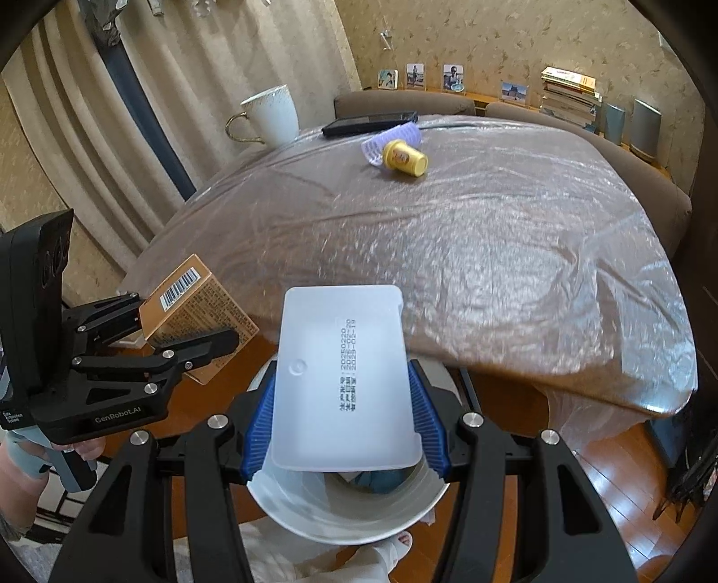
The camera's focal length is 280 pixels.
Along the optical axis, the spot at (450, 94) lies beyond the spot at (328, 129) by 52.6 cm.
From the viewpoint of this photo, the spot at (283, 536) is 34.9 cm away.
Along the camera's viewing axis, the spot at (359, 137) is 37.3 cm out.
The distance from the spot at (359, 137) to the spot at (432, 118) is 13.0 cm.
